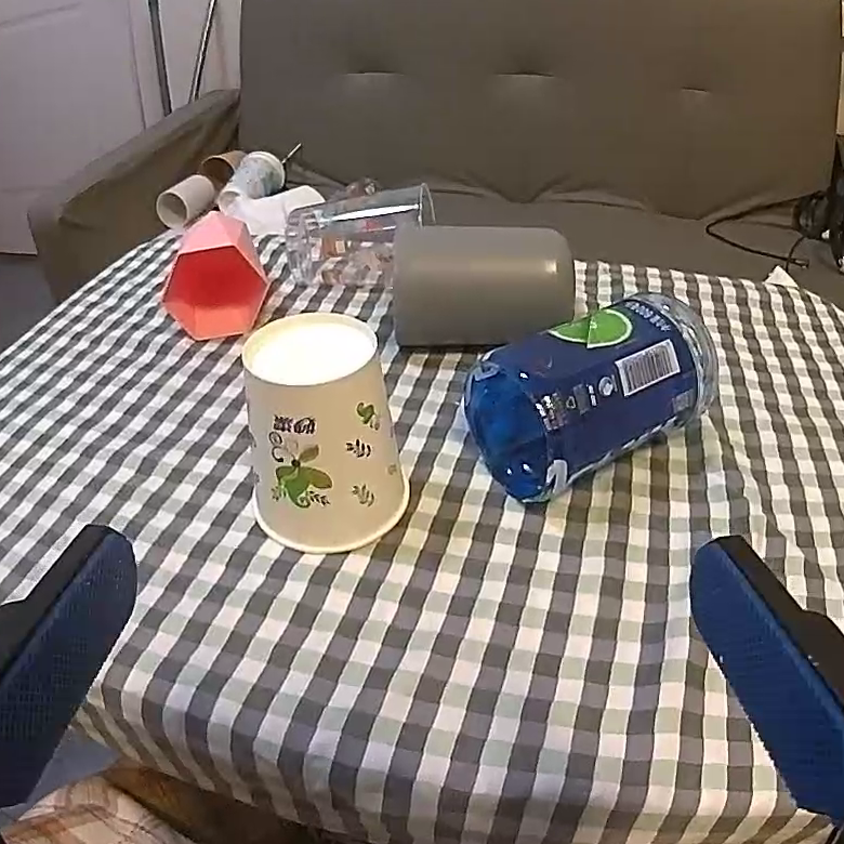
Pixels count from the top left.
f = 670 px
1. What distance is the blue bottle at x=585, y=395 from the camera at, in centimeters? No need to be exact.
26
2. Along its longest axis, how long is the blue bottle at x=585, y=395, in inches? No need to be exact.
5
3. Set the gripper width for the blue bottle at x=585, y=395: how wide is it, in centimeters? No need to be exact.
6
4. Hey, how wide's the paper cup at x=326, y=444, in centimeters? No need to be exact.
6
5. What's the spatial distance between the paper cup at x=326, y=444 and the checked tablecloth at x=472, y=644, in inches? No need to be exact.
4
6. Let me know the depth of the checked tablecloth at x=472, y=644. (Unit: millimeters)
228
